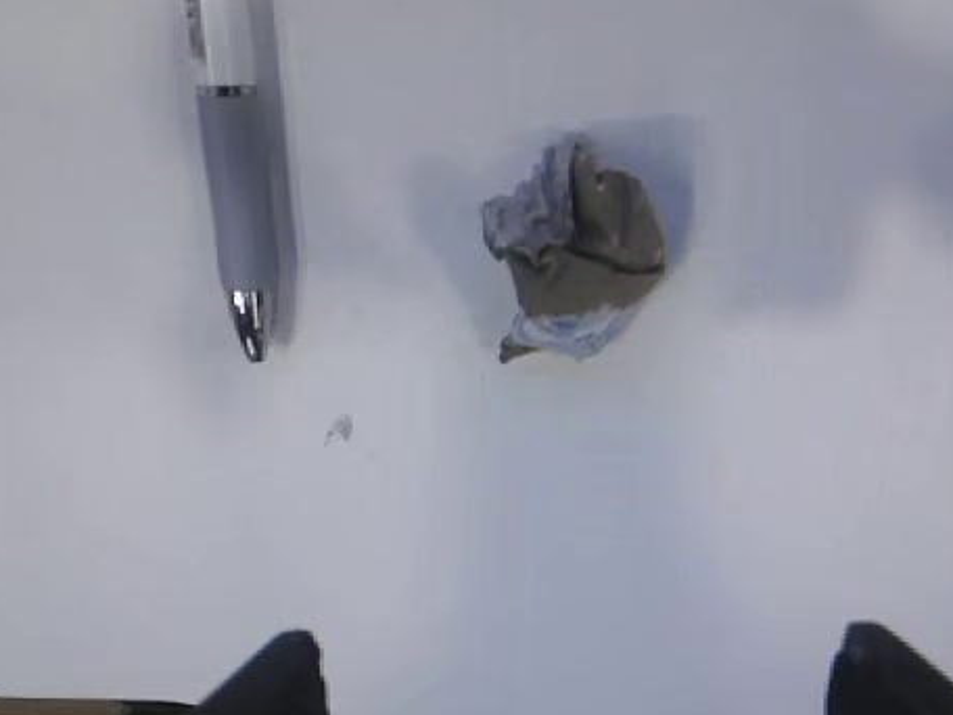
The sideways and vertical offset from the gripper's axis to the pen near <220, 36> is 6 centimeters left and 6 centimeters up.
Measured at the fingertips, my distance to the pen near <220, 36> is 15 centimeters.
